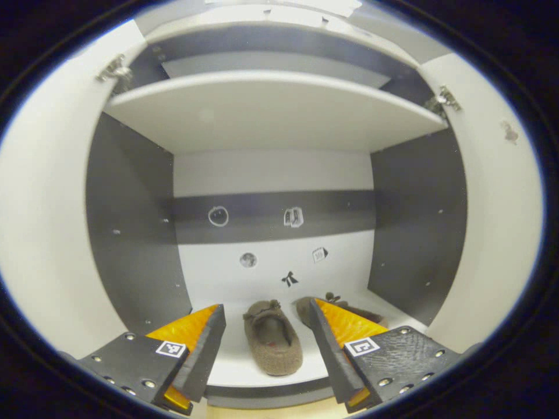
Pick the nearer of the spot at pixel (243, 213) and the spot at pixel (222, 89). Reply in plain English.
The spot at pixel (222, 89) is nearer.

Under 60 centimetres from the camera, the spot at pixel (356, 285)?
Yes

How much distance separates the camera from the spot at pixel (165, 291)? Reply in plain English.
The spot at pixel (165, 291) sits about 26.2 centimetres away.

Please determine how far apart the spot at pixel (294, 73) and the spot at pixel (230, 262) are. Reply in plain English.
I get 41.0 centimetres.

Give me the range from the camera to the spot at pixel (253, 83). Reply in plain English.
About 14.7 centimetres.

